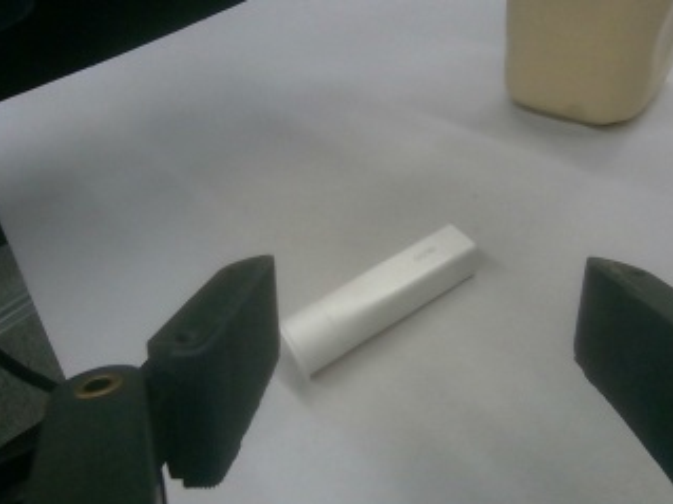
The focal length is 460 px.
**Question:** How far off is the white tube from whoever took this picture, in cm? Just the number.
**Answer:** 18.7

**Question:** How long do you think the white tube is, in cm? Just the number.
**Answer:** 8.6

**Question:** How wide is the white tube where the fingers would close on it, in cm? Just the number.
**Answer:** 2.3

